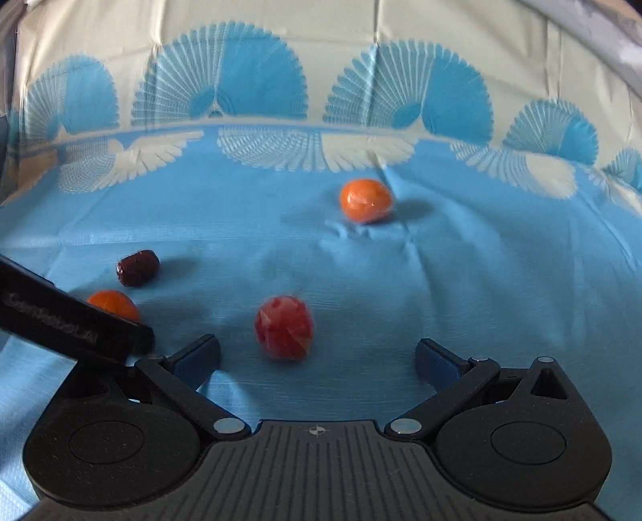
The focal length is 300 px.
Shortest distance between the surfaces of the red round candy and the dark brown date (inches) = 3.5
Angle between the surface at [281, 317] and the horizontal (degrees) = 11
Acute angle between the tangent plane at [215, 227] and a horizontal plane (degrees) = 0
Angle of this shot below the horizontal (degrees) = 42
